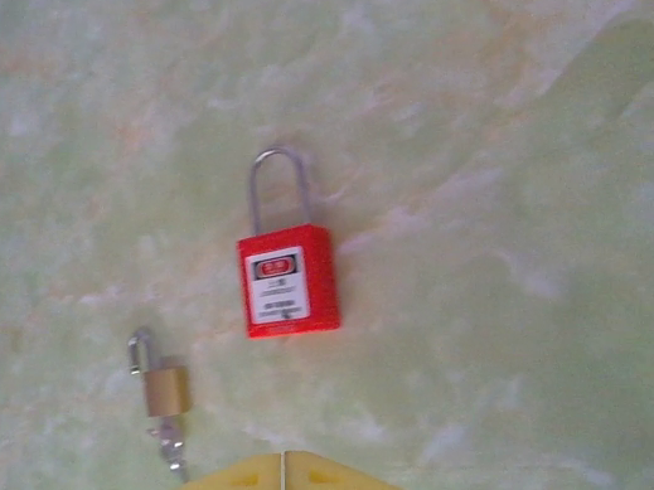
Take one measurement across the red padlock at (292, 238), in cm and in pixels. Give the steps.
Physical size: about 4.2 cm
Edge pixels: (237, 245), (329, 234)
Size in pixels = sqrt((329 - 237)^2 + (245 - 234)^2) = 93 px
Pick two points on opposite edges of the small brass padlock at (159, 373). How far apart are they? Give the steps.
Physical size: about 7.0 cm
Edge pixels: (145, 328), (182, 449)
Size in pixels = sqrt((182 - 145)^2 + (449 - 328)^2) = 127 px
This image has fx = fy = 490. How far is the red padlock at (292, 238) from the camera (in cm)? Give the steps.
Depth = focal length * physical size / size in pixels = 490 * 4.2 / 93 = 22.1 cm
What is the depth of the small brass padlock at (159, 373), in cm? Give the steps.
Depth = focal length * physical size / size in pixels = 490 * 7.0 / 127 = 27.0 cm
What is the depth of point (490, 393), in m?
0.185
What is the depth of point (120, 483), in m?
0.288
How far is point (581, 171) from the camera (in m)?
0.171
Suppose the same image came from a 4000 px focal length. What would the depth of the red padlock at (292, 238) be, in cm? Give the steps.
Depth = focal length * physical size / size in pixels = 4000 * 4.2 / 93 = 180.6 cm
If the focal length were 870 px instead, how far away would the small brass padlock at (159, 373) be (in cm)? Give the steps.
Depth = focal length * physical size / size in pixels = 870 * 7.0 / 127 = 48.0 cm
